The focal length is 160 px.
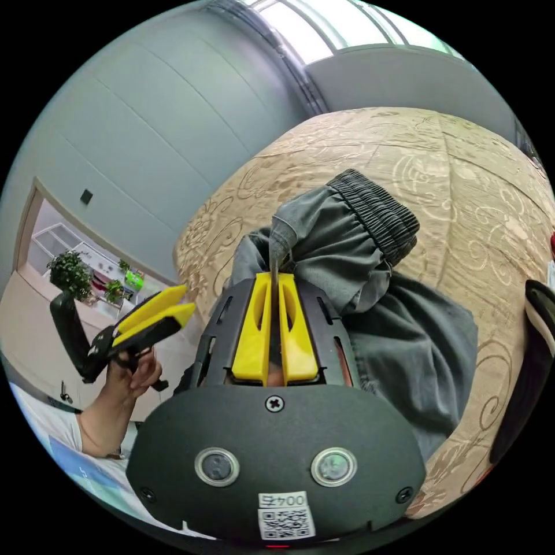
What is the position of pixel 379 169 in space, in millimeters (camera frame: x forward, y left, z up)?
(405, -339, 379)

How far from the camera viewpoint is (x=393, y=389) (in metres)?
0.151

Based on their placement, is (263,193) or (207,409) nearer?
(207,409)

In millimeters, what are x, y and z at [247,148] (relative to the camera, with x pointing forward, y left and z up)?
(1610, 390, 1665)

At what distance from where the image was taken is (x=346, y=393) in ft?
0.154

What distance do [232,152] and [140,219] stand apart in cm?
130.0

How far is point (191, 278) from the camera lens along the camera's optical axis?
637mm

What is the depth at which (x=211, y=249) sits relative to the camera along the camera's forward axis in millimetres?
670

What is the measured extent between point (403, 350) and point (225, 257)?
1.855 ft

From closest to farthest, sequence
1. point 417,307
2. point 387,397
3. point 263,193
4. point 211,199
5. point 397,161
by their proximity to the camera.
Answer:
point 387,397 → point 417,307 → point 397,161 → point 263,193 → point 211,199

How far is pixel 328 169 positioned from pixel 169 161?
5.533 ft

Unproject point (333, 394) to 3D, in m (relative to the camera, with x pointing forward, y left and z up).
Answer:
(0.047, -0.019, -0.040)

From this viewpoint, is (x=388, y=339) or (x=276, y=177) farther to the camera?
(x=276, y=177)

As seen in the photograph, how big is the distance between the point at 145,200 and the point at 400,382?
2.107 m

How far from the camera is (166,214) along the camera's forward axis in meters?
1.428

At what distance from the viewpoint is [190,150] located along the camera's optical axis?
1244 millimetres

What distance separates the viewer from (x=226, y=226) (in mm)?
703

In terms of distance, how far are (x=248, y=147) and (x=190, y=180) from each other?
2.736 ft

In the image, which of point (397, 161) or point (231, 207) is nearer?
point (397, 161)

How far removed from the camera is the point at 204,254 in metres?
0.682

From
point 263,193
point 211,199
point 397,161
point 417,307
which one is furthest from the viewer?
point 211,199

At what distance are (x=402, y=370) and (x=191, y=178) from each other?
2094 millimetres

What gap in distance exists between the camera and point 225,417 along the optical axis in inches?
1.61
